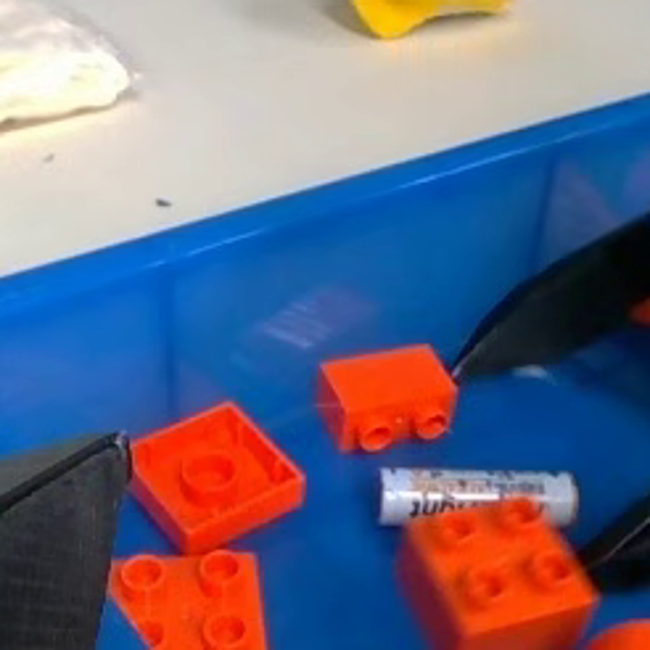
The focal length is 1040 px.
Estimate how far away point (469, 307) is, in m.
0.28
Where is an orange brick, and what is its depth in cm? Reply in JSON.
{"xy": [492, 574], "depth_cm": 20.6}
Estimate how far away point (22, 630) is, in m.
0.07
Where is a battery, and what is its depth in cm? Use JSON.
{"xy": [471, 492], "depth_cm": 23.1}
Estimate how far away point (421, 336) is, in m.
0.28
